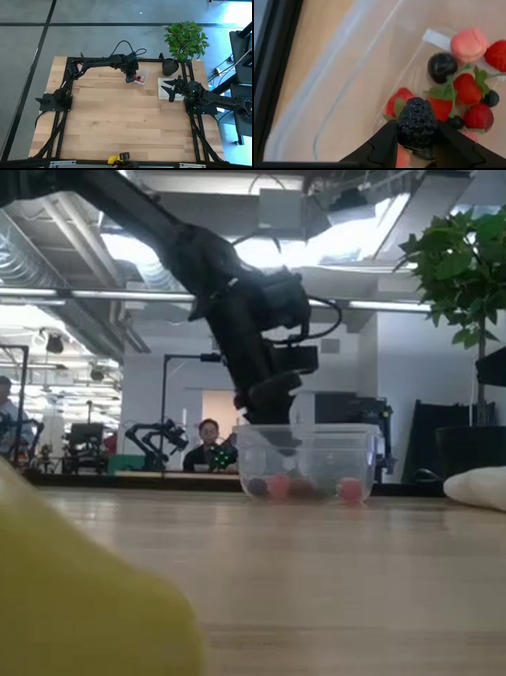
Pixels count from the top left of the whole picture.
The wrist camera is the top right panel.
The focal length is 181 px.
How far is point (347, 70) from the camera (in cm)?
18.4
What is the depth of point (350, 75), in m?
0.18
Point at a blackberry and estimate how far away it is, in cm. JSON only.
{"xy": [416, 123], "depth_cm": 9.2}
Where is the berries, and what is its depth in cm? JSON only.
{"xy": [468, 89], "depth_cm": 14.4}
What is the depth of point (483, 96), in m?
0.15
